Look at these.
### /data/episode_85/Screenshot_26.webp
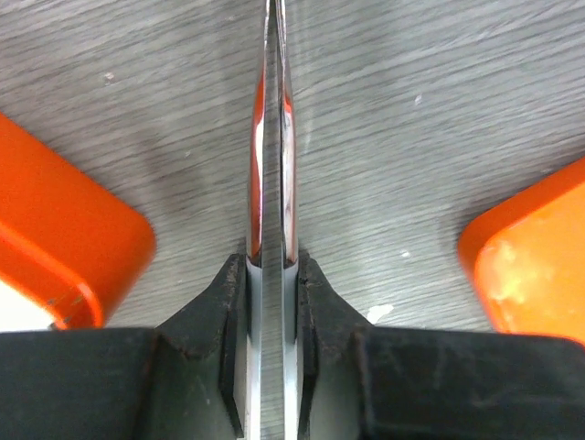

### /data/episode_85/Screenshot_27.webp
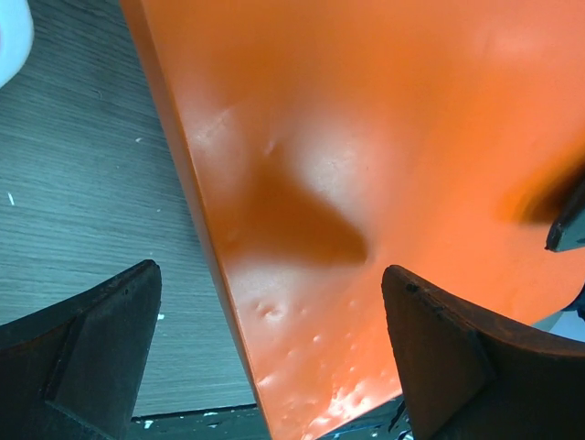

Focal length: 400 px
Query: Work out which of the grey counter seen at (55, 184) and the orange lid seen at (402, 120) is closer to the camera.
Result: the orange lid
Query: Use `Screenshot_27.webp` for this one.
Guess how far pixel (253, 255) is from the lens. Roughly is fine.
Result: ~128 millimetres
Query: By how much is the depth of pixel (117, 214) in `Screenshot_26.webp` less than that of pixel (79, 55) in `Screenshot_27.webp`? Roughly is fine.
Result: 49 millimetres
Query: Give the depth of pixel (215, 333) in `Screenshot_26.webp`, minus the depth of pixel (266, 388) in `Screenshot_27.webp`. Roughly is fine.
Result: -79 millimetres
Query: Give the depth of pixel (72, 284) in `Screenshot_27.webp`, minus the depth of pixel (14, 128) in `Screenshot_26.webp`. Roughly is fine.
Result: 102 millimetres
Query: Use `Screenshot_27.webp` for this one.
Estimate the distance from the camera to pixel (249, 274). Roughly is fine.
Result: ~130 millimetres
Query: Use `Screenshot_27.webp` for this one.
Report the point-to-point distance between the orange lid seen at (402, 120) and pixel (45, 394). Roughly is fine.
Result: ~119 millimetres
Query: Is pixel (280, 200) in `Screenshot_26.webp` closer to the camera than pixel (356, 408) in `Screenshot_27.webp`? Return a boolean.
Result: true
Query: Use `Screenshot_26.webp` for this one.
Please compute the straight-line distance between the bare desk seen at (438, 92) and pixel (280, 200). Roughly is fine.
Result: ~64 millimetres
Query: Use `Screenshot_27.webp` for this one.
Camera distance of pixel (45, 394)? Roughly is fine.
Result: ~72 millimetres
